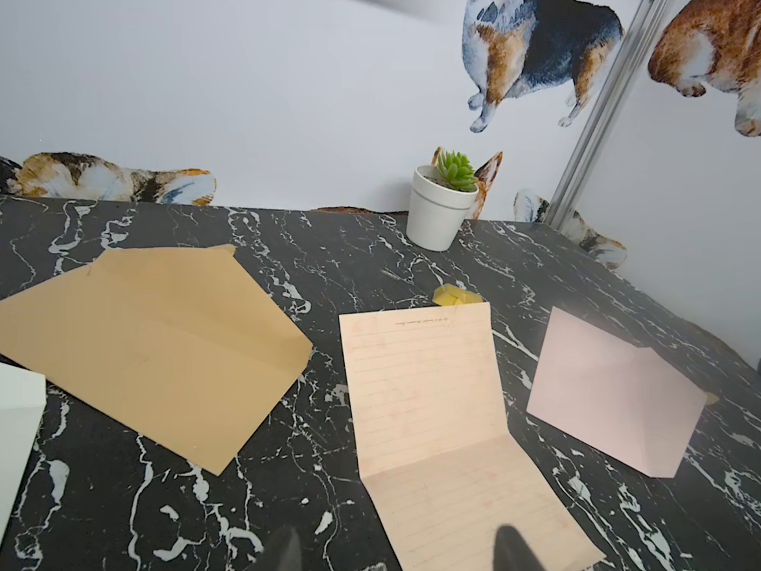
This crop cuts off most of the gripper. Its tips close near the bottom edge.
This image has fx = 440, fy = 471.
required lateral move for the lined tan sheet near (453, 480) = Right.
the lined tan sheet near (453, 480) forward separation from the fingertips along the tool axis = 15.8cm.
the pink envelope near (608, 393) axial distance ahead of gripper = 29.5cm.
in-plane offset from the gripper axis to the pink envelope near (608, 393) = Right by 21.4cm, down by 18.8cm.
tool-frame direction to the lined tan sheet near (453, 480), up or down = Down.
